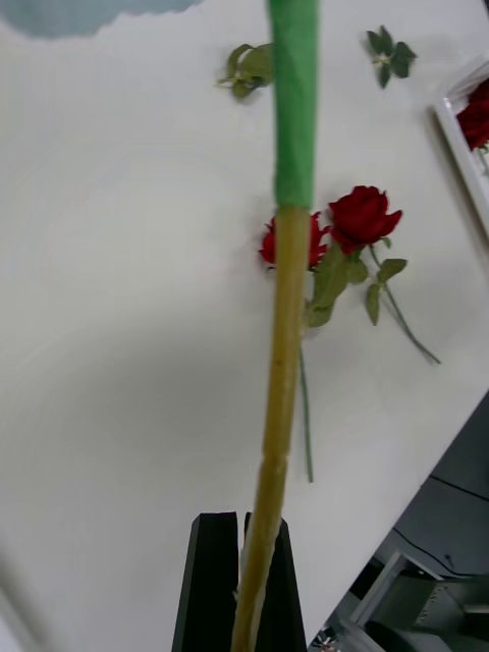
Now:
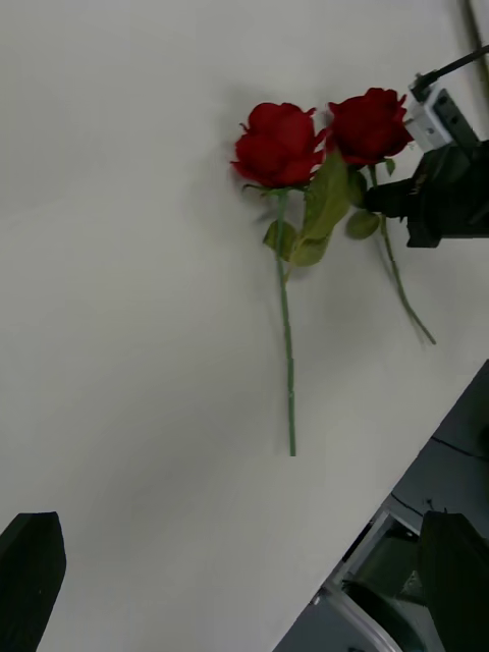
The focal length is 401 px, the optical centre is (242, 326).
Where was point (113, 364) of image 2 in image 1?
[174, 403]
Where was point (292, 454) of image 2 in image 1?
[311, 481]
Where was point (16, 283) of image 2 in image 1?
[110, 343]
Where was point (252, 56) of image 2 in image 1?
[271, 173]
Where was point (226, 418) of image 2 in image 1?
[257, 448]
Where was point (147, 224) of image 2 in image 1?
[198, 298]
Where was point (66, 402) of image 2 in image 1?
[141, 431]
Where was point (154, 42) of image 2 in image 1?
[203, 170]
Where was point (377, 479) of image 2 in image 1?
[383, 507]
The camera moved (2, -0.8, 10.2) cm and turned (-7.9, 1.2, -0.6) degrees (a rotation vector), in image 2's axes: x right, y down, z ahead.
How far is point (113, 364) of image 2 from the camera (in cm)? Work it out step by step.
Match in image 1: (174, 403)
Lens distortion: small
Without the rotation = (174, 403) rotated by (7.9, -1.2, 0.6) degrees = (166, 346)
Disparity in x = 166 - 113 = 53 px
Pixels from centre = 166 - 242 = -76 px
Depth = (focal length · move right - pixels from centre · move ahead) / disparity = (401 · 2 - (-76) · 10.2) / 53 = (802 - (-775.2)) / 53 = 1577.2 / 53 = 29.8 cm
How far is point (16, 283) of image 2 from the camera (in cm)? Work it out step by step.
Match in image 1: (110, 343)
Lens distortion: small
Without the rotation = (110, 343) rotated by (7.9, -1.2, 0.6) degrees = (100, 286)
Disparity in x = 100 - 16 = 84 px
Pixels from centre = 100 - 242 = -142 px
Depth = (focal length · move right - pixels from centre · move ahead) / disparity = (401 · 2 - (-142) · 10.2) / 84 = (802 - (-1448.4)) / 84 = 2250.4 / 84 = 26.8 cm
